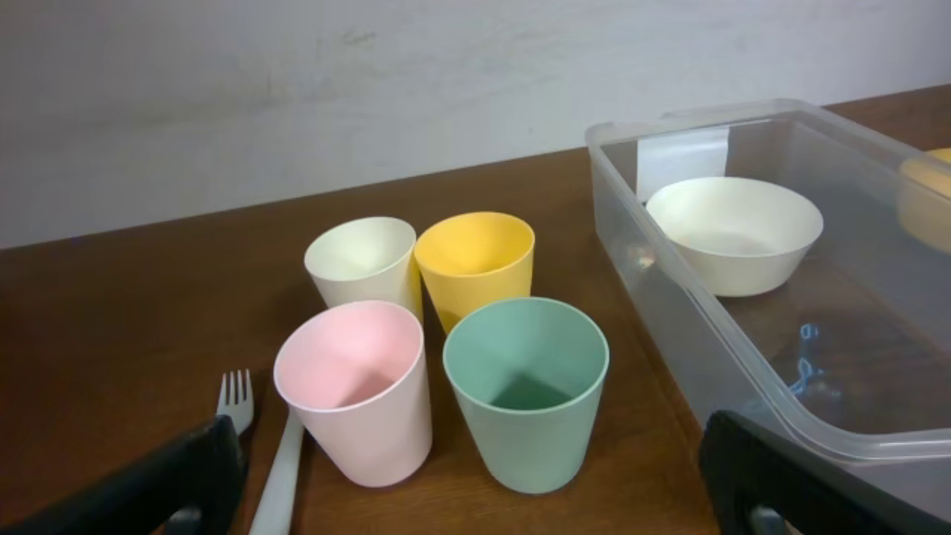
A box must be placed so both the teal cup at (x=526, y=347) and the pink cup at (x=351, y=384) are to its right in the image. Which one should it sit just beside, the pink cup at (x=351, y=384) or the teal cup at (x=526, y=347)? the pink cup
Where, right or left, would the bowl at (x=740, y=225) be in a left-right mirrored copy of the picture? left
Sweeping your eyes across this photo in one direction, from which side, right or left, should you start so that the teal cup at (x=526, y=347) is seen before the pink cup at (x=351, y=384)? right
